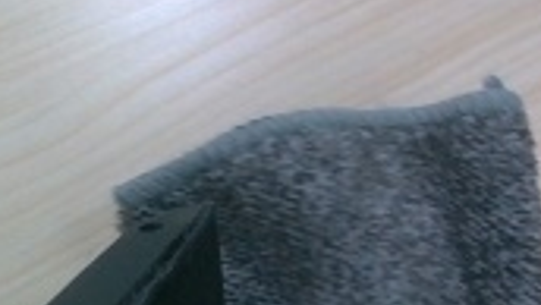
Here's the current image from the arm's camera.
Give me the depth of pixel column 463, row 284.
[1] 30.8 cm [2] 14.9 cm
2
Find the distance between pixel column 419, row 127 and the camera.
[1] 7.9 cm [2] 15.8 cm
2
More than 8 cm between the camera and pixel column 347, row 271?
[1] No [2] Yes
2
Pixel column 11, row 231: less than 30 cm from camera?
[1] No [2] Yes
2
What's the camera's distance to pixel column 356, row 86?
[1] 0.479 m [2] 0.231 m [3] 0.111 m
2
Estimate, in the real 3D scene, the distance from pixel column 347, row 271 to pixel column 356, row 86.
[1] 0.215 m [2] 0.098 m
2
